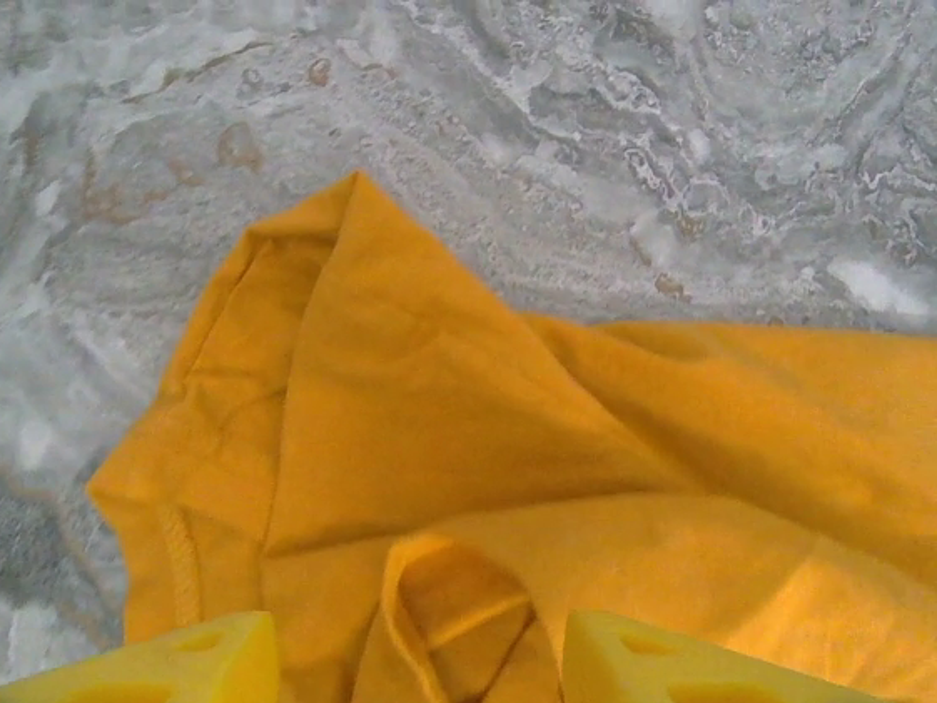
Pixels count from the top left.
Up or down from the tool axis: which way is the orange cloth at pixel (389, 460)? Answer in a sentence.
Go down.
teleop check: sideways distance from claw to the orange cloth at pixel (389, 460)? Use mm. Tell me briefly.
8 millimeters to the left, roughly.
